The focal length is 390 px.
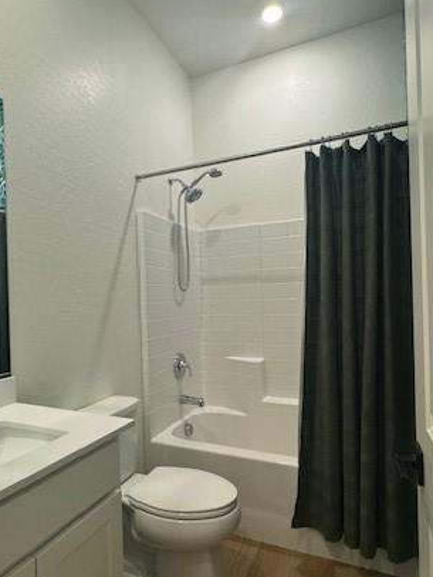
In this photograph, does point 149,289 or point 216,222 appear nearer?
point 149,289

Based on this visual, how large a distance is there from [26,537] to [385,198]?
5.80ft

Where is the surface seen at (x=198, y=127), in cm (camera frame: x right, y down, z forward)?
(-15, -117, 287)

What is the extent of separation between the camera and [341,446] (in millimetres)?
1800

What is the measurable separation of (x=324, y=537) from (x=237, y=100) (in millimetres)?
2680

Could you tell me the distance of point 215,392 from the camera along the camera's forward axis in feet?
8.89

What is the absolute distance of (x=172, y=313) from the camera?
2428mm

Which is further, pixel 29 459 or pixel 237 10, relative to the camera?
pixel 237 10

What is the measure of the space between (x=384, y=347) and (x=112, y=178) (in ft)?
4.93

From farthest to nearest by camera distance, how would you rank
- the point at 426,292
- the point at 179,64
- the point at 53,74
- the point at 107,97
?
the point at 179,64, the point at 107,97, the point at 53,74, the point at 426,292

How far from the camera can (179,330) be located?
2.50 m

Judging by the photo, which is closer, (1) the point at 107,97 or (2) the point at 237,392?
(1) the point at 107,97

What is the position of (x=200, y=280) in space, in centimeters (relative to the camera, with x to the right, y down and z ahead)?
(-12, -5, 280)

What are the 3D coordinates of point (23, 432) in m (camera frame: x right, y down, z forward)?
(-0.57, 0.43, 1.09)

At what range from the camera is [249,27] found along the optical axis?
7.85ft

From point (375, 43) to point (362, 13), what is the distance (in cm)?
18

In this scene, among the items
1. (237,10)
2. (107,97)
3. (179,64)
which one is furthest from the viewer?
(179,64)

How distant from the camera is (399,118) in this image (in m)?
2.43

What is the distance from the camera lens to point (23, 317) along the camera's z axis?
1368 millimetres

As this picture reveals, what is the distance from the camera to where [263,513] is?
1899 mm

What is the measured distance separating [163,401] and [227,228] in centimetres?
127

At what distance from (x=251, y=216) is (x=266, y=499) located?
175 cm

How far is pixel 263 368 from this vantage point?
2590mm
